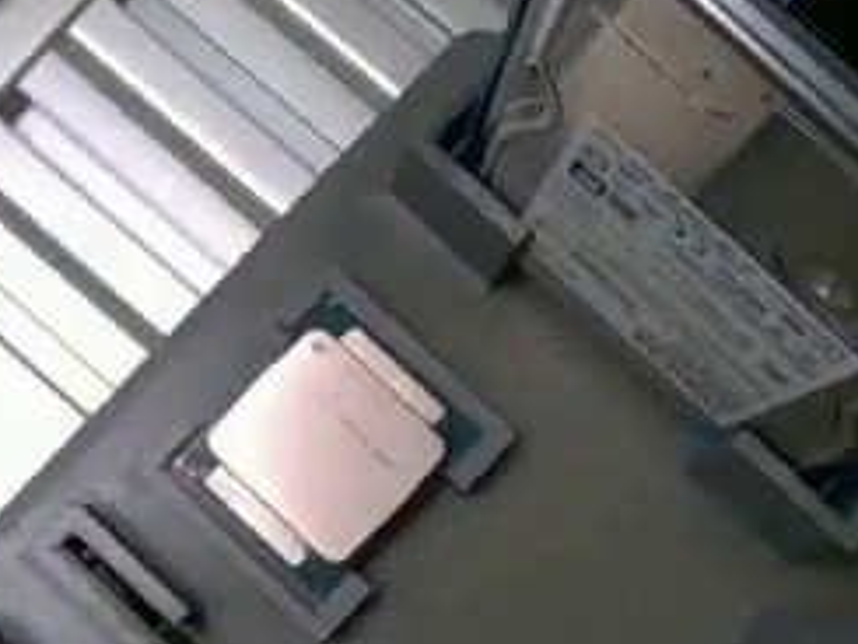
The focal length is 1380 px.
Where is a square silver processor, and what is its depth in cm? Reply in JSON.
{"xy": [327, 449], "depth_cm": 30.6}
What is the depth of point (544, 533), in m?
0.32
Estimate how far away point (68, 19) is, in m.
0.34
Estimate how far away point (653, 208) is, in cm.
23.5
